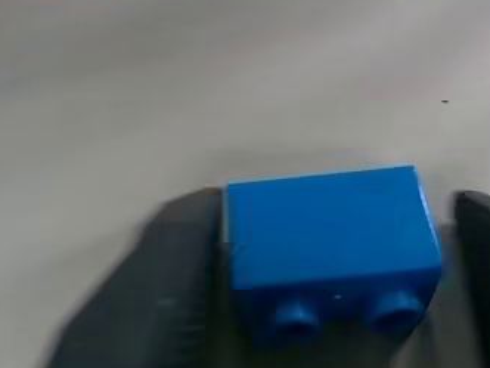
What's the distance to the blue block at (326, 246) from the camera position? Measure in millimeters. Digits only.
88

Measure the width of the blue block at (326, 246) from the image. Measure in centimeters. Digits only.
3.1

